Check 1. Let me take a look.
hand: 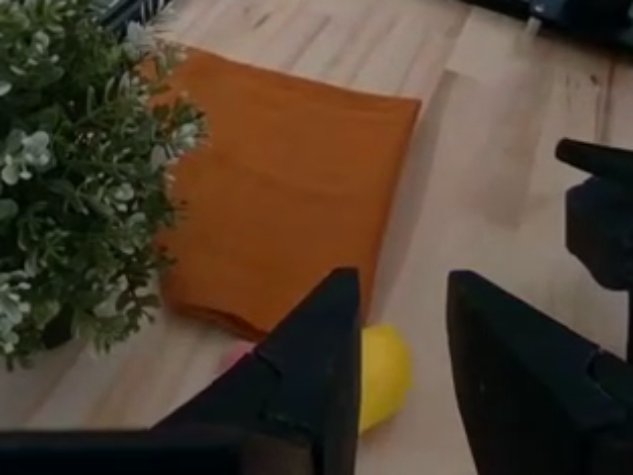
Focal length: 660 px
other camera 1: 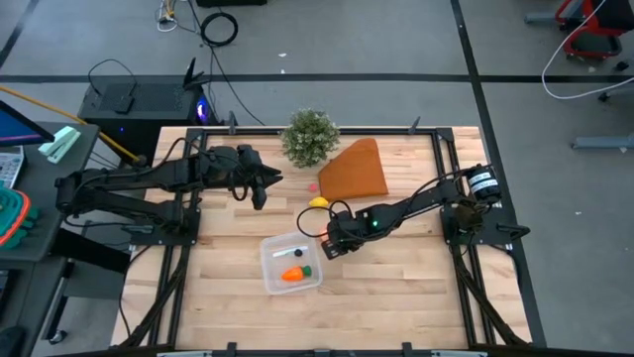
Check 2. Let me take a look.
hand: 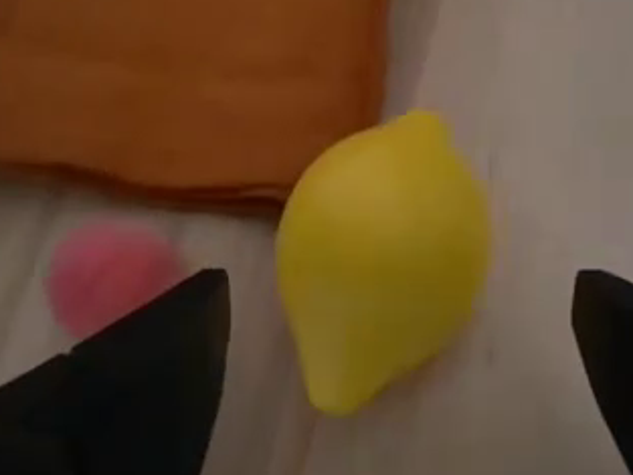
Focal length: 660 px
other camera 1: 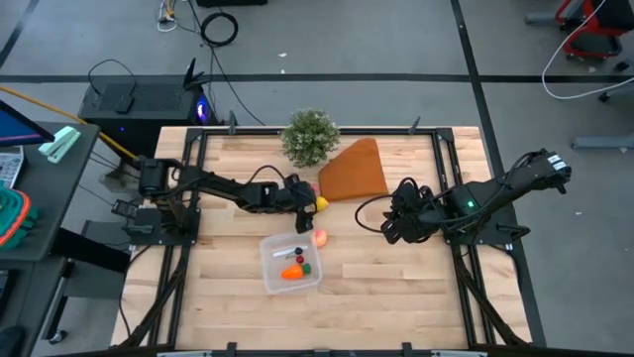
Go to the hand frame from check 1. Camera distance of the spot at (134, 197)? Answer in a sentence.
Looking through the camera, the spot at (134, 197) is about 25.2 centimeters away.
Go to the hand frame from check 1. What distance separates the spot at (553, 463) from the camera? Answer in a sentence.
The camera is separated from the spot at (553, 463) by 6.6 centimeters.
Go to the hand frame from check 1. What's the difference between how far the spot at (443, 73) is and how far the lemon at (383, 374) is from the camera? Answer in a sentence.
The spot at (443, 73) is farther from the camera than the lemon at (383, 374) by 22.1 centimeters.
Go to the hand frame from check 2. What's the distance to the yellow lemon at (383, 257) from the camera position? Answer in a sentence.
Seen from the camera, the yellow lemon at (383, 257) lies at a depth of 11.9 centimeters.
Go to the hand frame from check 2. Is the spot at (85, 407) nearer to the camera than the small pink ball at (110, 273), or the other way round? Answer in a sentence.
From the camera's viewpoint, the closer of the small pink ball at (110, 273) and the spot at (85, 407) is the spot at (85, 407).
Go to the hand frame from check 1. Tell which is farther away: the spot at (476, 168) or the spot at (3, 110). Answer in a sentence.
Between the spot at (476, 168) and the spot at (3, 110), the one lying at greater depth is the spot at (476, 168).
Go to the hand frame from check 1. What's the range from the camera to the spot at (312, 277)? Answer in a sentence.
The distance between the lens and the spot at (312, 277) is 39.7 centimeters.
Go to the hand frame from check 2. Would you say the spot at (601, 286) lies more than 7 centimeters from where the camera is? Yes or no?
yes
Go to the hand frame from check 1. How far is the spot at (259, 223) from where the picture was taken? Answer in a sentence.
The depth of the spot at (259, 223) is 41.9 centimeters.
